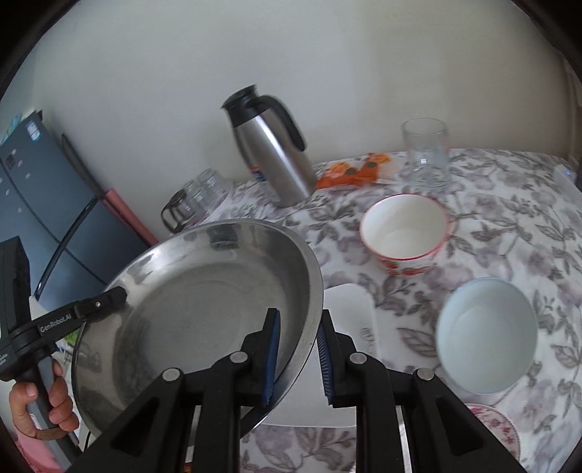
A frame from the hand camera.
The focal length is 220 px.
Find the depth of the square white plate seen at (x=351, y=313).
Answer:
25.6 cm
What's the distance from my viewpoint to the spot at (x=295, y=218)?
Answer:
44.1 cm
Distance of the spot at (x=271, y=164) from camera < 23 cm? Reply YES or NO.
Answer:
NO
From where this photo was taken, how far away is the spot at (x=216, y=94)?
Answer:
49.2 cm
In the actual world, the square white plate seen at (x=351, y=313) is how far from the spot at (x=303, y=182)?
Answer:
31.3 cm
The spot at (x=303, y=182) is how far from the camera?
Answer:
46.5 cm
